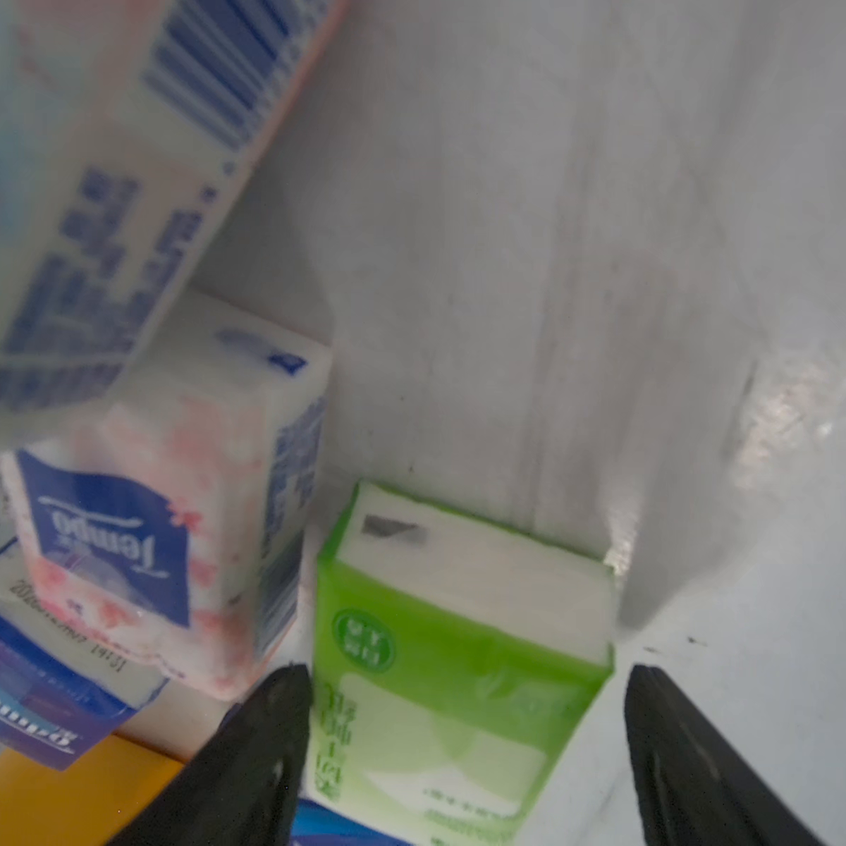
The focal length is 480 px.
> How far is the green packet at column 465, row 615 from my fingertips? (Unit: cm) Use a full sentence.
The distance separating the green packet at column 465, row 615 from the fingertips is 2.9 cm.
